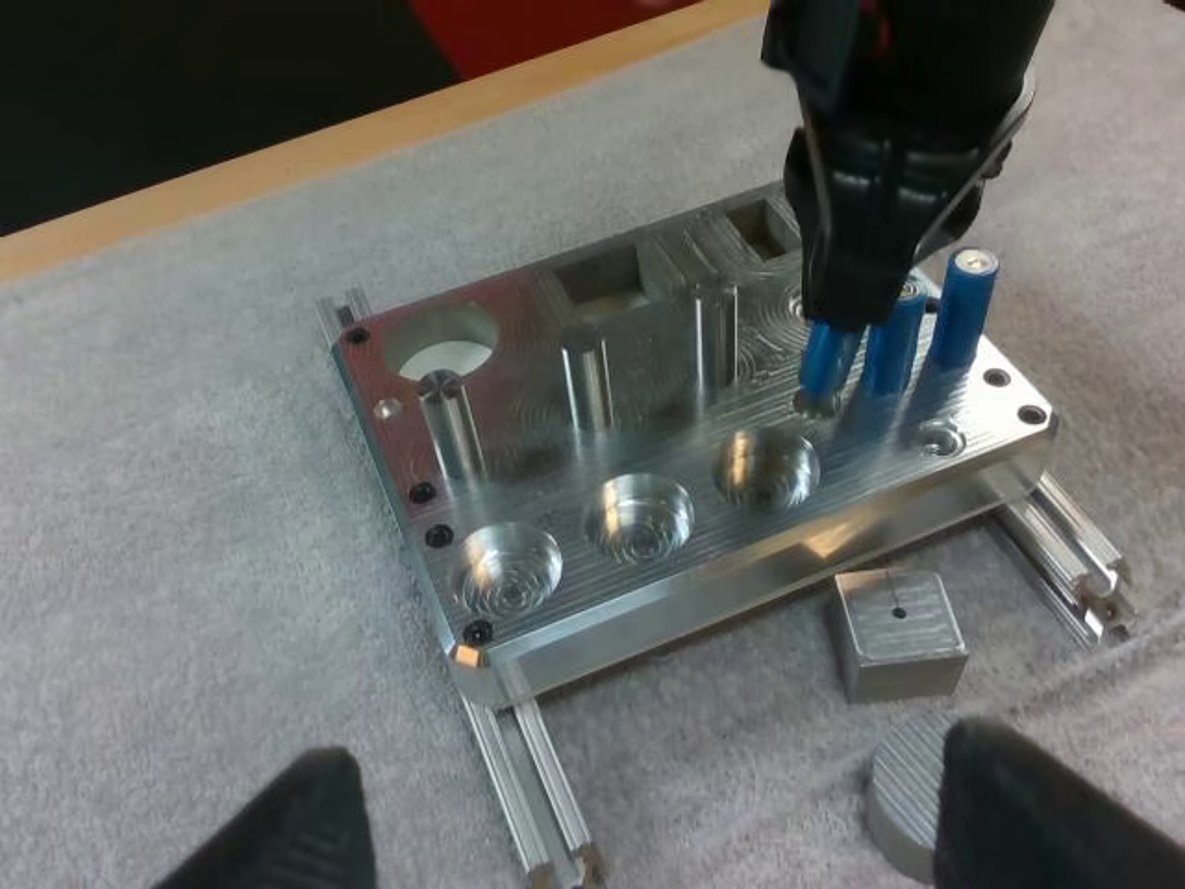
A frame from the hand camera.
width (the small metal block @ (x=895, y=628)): 4.4 cm
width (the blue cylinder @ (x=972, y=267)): 1.7 cm
